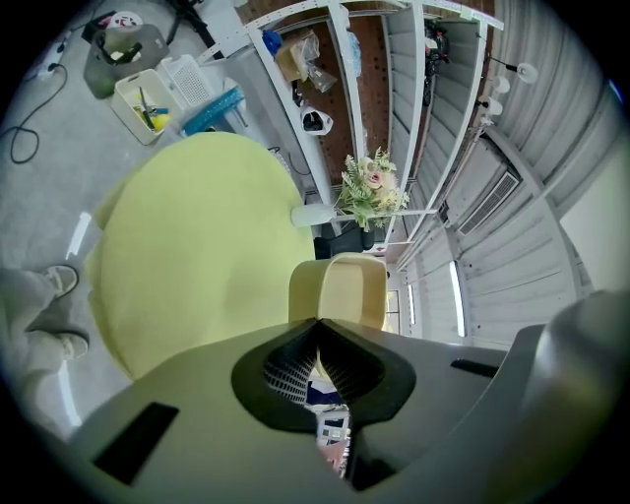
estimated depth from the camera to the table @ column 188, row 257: 15 cm
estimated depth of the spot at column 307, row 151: 112 cm
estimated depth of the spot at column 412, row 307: 419 cm
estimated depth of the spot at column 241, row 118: 83 cm
